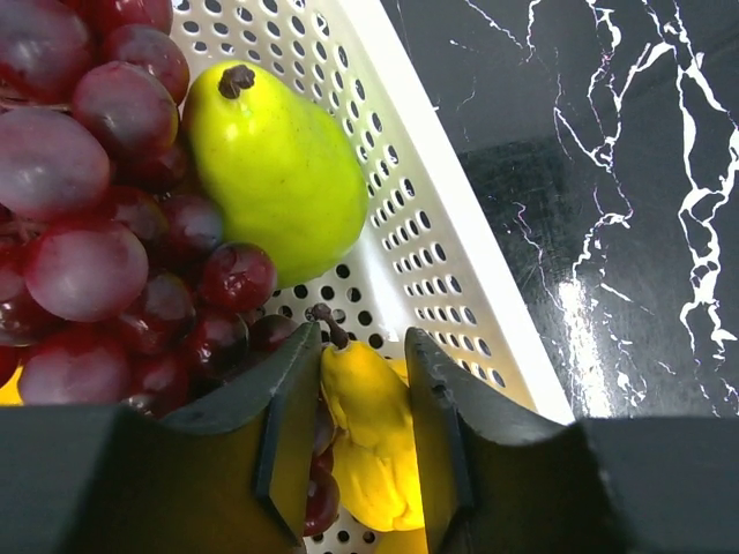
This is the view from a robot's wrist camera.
distance from camera to the small yellow toy fruit @ (372, 446)? Roughly is fine. Reply in plain English. -> The small yellow toy fruit @ (372, 446) has a depth from the camera of 14 cm.
Which one is closer up, the white slotted basket wall @ (445, 242) or pixel (74, 252)? Reply in plain English. -> Of the two, the white slotted basket wall @ (445, 242) and pixel (74, 252), the one nearest the camera is pixel (74, 252).
How much distance separates the camera from pixel (681, 64)? Roughly is fine. Reply in plain English. -> The range from the camera to pixel (681, 64) is 22 cm.
